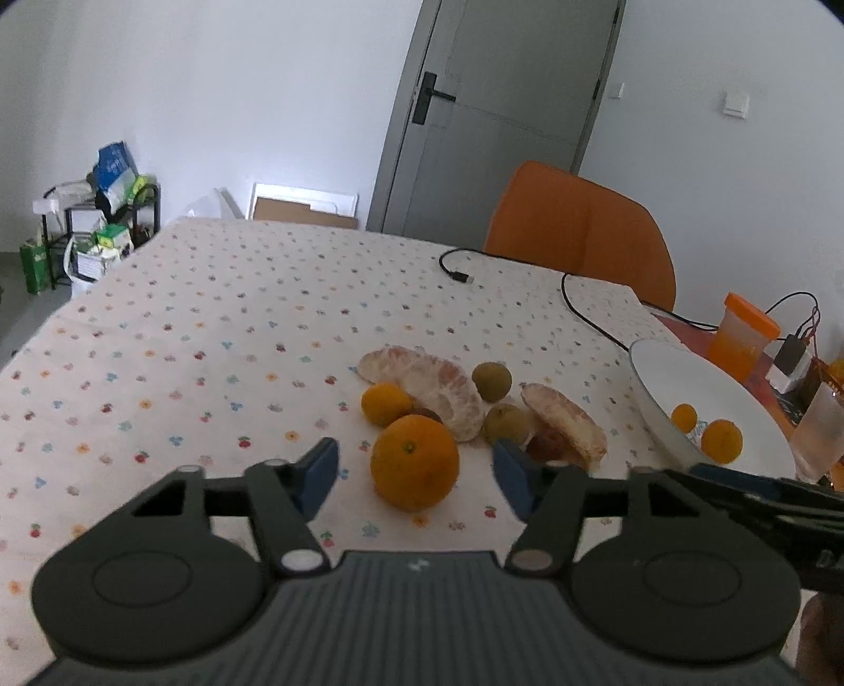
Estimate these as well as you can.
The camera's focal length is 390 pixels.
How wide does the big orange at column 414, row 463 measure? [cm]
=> 4 centimetres
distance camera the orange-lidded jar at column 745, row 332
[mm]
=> 397 millimetres
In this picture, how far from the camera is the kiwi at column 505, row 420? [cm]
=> 22 centimetres
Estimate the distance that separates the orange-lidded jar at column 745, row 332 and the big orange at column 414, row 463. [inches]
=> 20 inches
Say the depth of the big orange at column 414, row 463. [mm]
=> 163 millimetres
